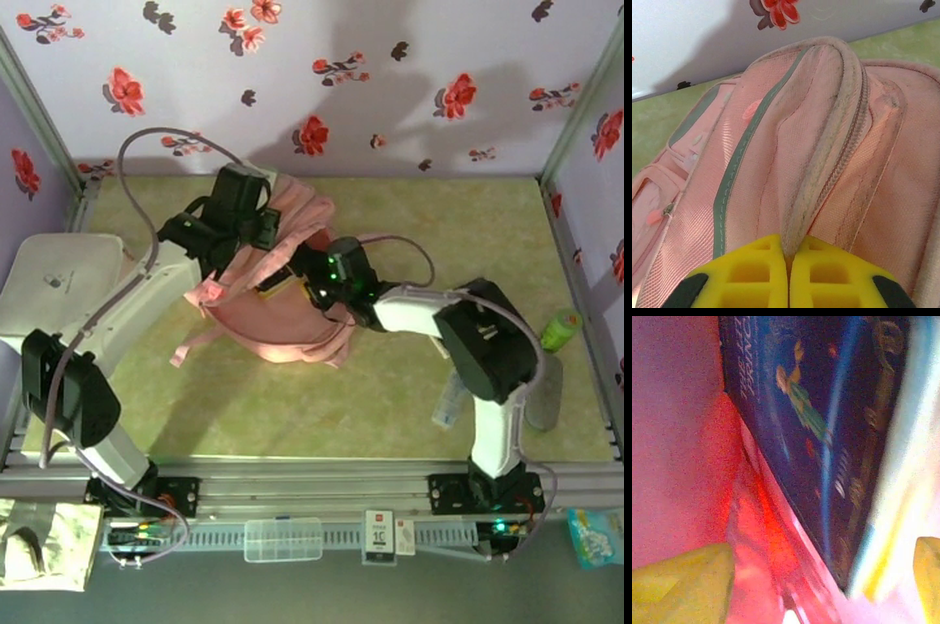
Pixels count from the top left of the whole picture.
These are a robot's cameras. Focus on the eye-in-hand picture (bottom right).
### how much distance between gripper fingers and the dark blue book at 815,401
About 6.0 centimeters.

